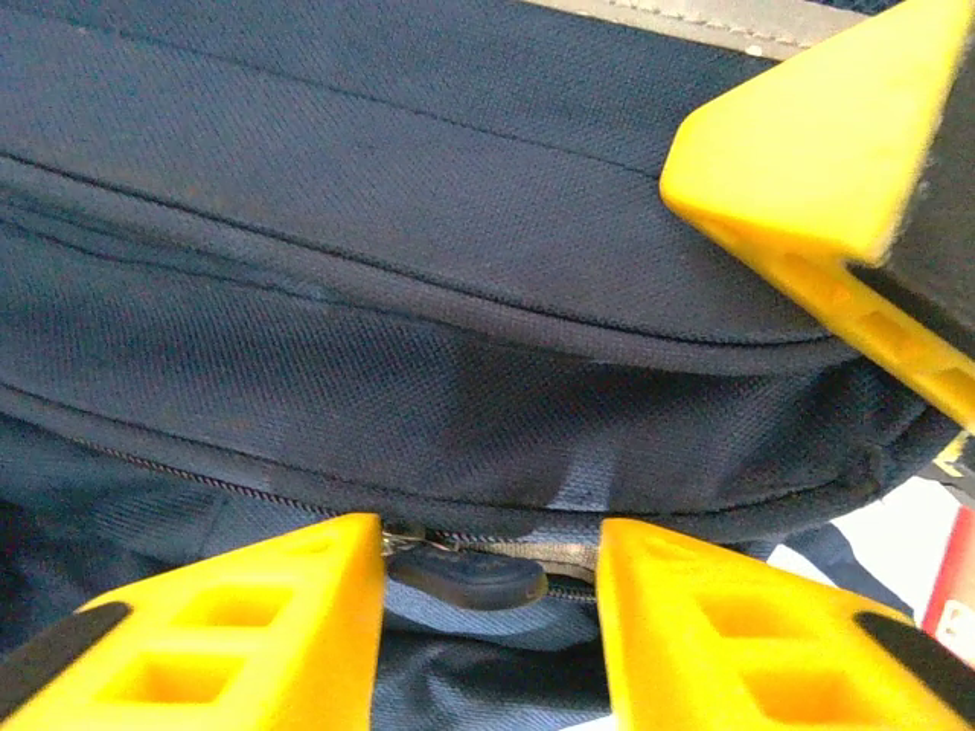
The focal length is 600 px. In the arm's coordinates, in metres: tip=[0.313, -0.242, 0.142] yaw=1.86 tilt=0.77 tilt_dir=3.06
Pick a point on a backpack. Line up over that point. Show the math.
Backpack: pixel (343, 258)
Where the gripper would land: (487, 547)
Error right in the image ≈ -0.026 m
Error up in the image ≈ 0.042 m
Image right, in the arm's axes = (cos(yaw), sin(yaw)) = (cos(1.86), sin(1.86)) = (-0.285, 0.958)
Image up, in the arm's axes = (-sin(yaw), cos(yaw)) = (-0.958, -0.285)
Move = error right × image right + error up × image up = -0.026 × (-0.285, 0.958) + 0.042 × (-0.958, -0.285) = (-0.033, -0.037) m
Goal = tip + move = (0.313, -0.242) + (-0.033, -0.037) = (0.280, -0.279) m
Length of the move = √((-0.033)² + (-0.037)²) = 0.050 m
Lined up before the move (within 0.02 m)? 0.050 ≥ 0.02, so no
